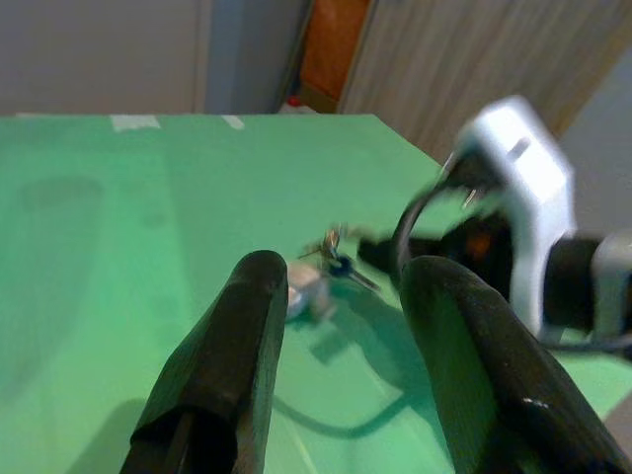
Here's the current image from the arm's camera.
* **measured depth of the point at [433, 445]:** 224 mm
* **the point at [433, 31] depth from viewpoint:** 823 mm
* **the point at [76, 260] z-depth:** 247 mm
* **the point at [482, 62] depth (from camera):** 796 mm
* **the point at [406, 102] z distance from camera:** 890 mm
